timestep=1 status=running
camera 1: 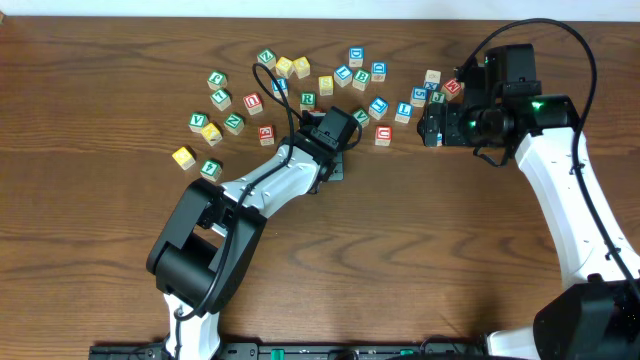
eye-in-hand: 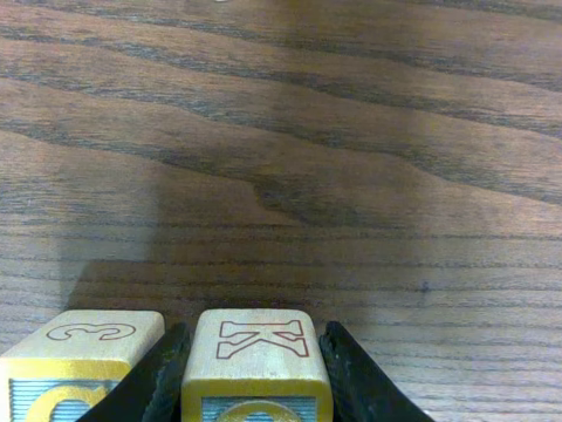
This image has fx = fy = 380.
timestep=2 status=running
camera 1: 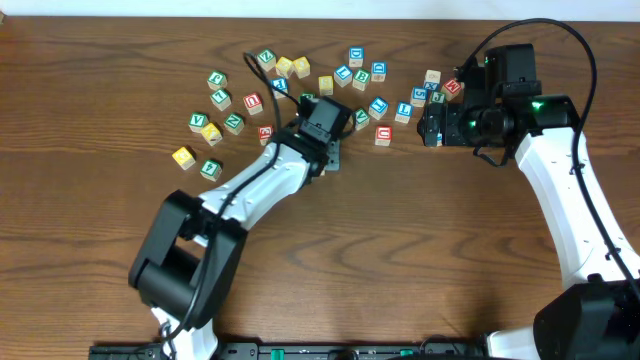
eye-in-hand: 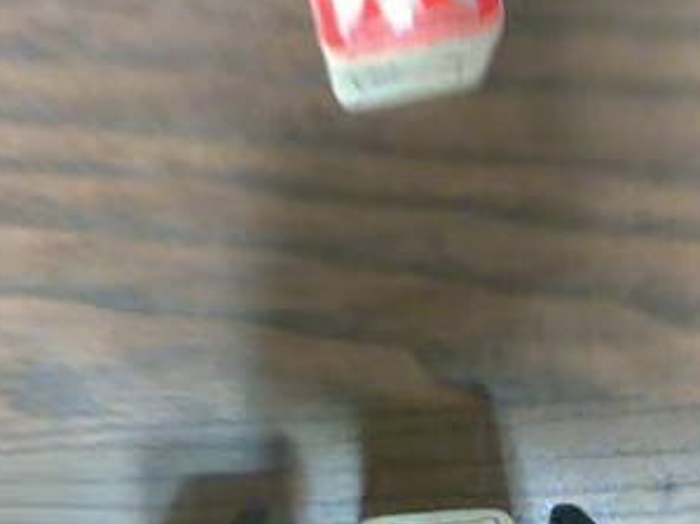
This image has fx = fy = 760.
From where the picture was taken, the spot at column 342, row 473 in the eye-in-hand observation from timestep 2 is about 146 millimetres away.
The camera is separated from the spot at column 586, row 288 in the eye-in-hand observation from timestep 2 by 146 millimetres.
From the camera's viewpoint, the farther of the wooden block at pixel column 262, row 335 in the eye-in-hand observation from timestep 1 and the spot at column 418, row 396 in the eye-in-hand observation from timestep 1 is the spot at column 418, row 396 in the eye-in-hand observation from timestep 1.
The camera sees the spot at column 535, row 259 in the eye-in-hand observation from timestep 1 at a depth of 112 millimetres.
